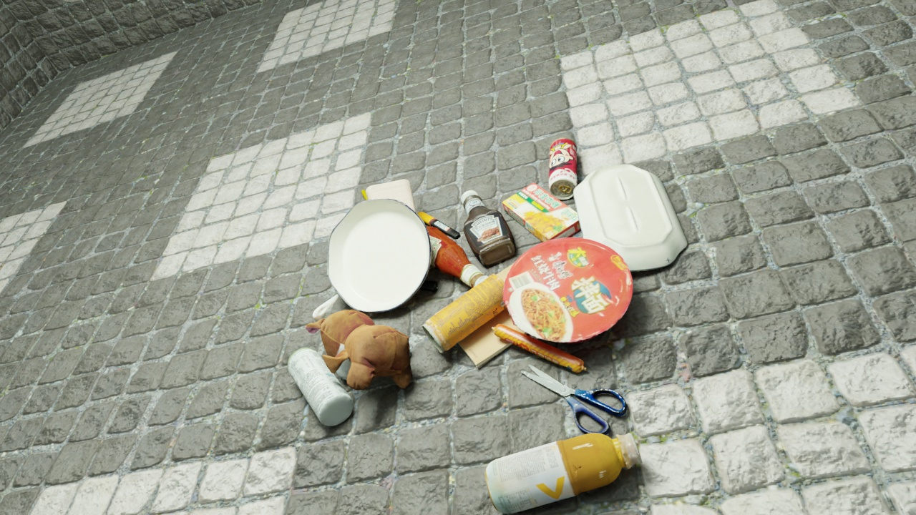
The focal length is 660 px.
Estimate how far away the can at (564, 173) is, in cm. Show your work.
Edges: (565, 138), (562, 200)
Actual size ~ 12.0 cm
Size in pixels = sqrt((565 - 562)**2 + (200 - 138)**2) = 62 px
Depth = focal length * actual size / size in pixels = 660 * 12.0 / 62 = 127.7 cm
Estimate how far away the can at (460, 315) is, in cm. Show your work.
Edges: (424, 329), (508, 268)
Actual size ~ 16.5 cm
Size in pixels = sqrt((508 - 424)**2 + (329 - 268)**2) = 104 px
Depth = focal length * actual size / size in pixels = 660 * 16.5 / 104 = 104.7 cm
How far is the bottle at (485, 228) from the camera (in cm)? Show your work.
Edges: (466, 191), (502, 262)
Actual size ~ 14.9 cm
Size in pixels = sqrt((502 - 466)**2 + (262 - 191)**2) = 80 px
Depth = focal length * actual size / size in pixels = 660 * 14.9 / 80 = 122.9 cm
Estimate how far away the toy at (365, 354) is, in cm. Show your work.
Edges: (305, 326), (409, 384)
Actual size ~ 19.2 cm
Size in pixels = sqrt((409 - 305)**2 + (384 - 326)**2) = 119 px
Depth = focal length * actual size / size in pixels = 660 * 19.2 / 119 = 106.5 cm
